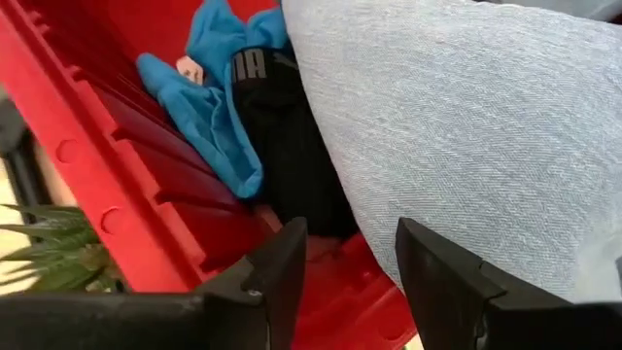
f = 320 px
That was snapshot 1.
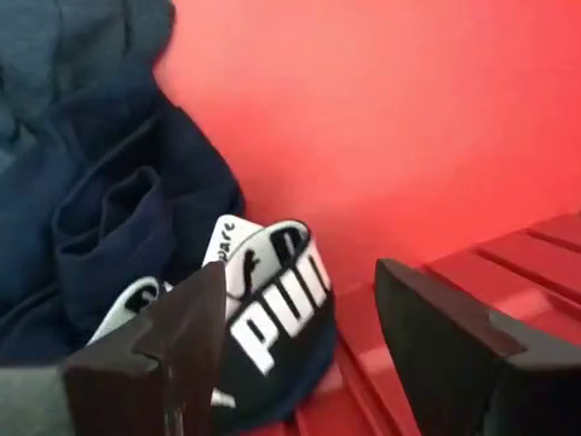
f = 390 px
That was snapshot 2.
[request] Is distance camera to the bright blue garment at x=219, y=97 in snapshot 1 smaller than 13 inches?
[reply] yes
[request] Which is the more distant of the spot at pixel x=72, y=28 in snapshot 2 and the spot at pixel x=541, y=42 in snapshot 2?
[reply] the spot at pixel x=541, y=42 in snapshot 2
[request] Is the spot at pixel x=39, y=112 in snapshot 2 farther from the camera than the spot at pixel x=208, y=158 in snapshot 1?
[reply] no
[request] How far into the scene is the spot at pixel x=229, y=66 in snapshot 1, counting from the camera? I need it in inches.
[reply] 10.4 inches
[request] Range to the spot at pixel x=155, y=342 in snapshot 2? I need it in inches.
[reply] 2.4 inches
